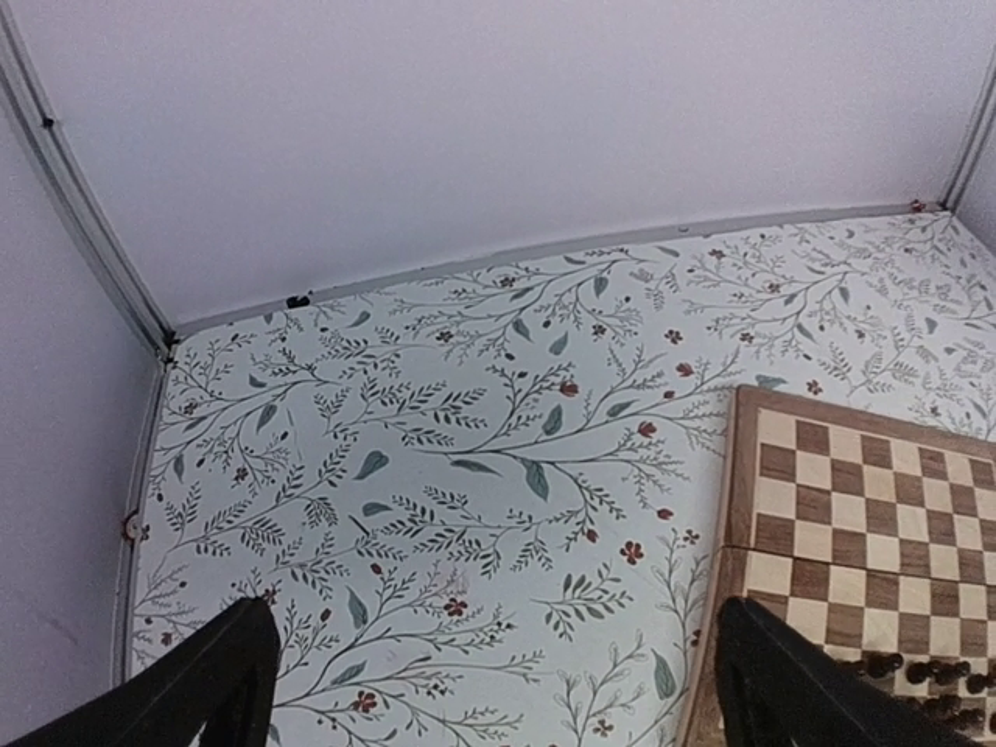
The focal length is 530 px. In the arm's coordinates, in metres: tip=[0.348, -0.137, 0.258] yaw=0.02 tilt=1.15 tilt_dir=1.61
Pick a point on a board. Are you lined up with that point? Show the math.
Board: pixel (870, 498)
Spot straight below the gripper: (515, 708)
Error right in the picture ≈ 0.274 m
Error up in the picture ≈ 0.114 m
Picture right, in the arm's axes = (cos(yaw), sin(yaw)) = (cos(0.02), sin(0.02)) = (1.000, 0.020)
Picture up, in the arm's axes = (-sin(yaw), cos(yaw)) = (-0.020, 1.000)
Move = error right × picture right + error up × picture up = 0.274 × (1.000, 0.020) + 0.114 × (-0.020, 1.000) = (0.272, 0.119) m
New position = tip + move = (0.348, -0.137) + (0.272, 0.119) = (0.620, -0.018) m
Distance to move = √(0.272² + 0.119²) = 0.297 m
Lined up (within 0.02 m)? 0.297 ≥ 0.02, so no
